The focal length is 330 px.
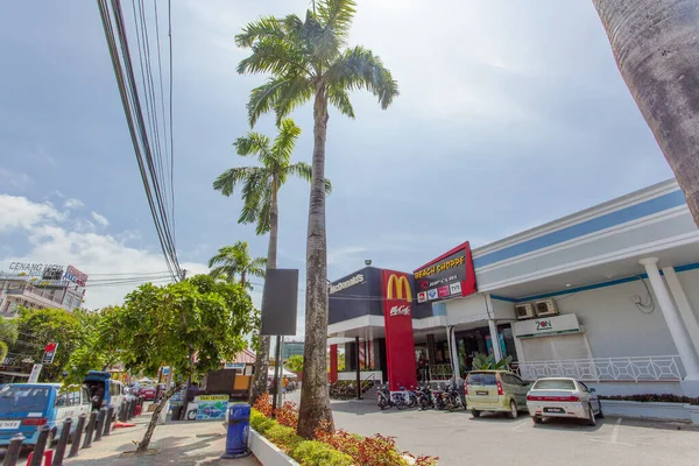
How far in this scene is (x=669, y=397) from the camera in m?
10.5

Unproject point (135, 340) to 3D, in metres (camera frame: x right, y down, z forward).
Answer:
(-5.35, 2.69, 8.16)

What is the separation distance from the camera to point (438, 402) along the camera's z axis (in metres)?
14.6

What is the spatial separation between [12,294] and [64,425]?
50976mm

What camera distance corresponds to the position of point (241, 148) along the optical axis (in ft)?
52.1

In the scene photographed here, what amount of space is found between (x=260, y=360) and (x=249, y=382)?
4.04 m

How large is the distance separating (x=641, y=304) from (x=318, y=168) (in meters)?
14.9

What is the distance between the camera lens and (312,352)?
6750 mm

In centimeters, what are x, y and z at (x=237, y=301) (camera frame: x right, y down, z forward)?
(-319, 193, 926)

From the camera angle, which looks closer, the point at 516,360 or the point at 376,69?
the point at 376,69

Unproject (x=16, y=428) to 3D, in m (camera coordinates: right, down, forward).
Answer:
(-7.77, 4.56, 7.63)

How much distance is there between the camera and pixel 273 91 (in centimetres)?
1110

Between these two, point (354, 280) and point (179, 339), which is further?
point (354, 280)

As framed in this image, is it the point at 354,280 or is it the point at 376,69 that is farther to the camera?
the point at 354,280

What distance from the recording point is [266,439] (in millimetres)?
6836

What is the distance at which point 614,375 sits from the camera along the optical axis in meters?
13.2

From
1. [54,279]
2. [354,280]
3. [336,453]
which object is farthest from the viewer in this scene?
[54,279]

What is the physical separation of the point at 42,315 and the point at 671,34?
1531 inches

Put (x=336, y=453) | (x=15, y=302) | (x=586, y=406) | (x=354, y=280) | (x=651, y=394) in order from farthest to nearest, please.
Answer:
(x=15, y=302), (x=354, y=280), (x=651, y=394), (x=586, y=406), (x=336, y=453)

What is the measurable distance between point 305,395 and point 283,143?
12.3 meters

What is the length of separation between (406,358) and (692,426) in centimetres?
1122

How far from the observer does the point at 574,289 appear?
15828 millimetres

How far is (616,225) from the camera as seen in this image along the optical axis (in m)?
12.3
